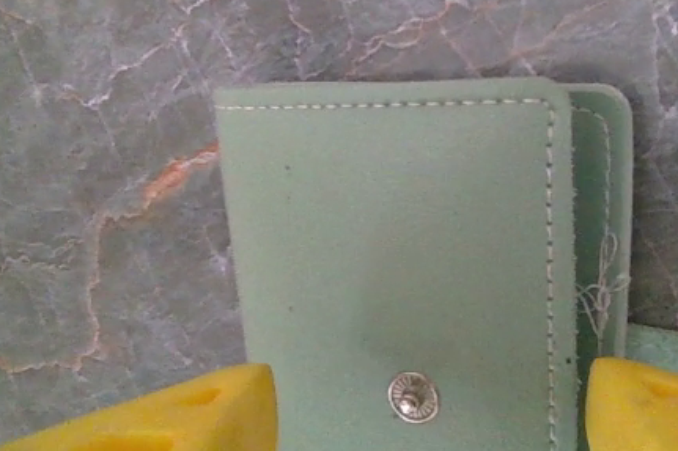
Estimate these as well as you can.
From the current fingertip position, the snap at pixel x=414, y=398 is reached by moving 2 mm left, 14 mm down and 10 mm forward.
